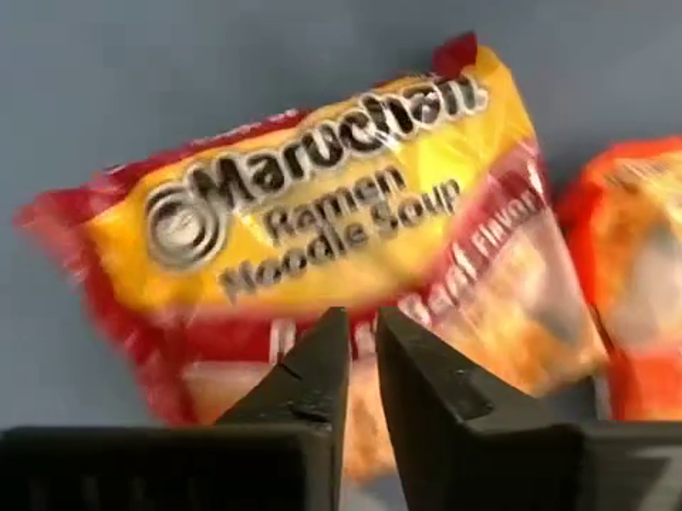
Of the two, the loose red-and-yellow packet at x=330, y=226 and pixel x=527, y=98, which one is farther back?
pixel x=527, y=98
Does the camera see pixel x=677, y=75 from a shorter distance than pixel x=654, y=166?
no
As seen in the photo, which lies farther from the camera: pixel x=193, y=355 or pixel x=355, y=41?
pixel x=355, y=41
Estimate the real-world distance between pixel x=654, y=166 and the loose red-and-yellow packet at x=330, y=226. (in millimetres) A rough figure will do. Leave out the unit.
92
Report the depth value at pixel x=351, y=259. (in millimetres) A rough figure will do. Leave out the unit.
117
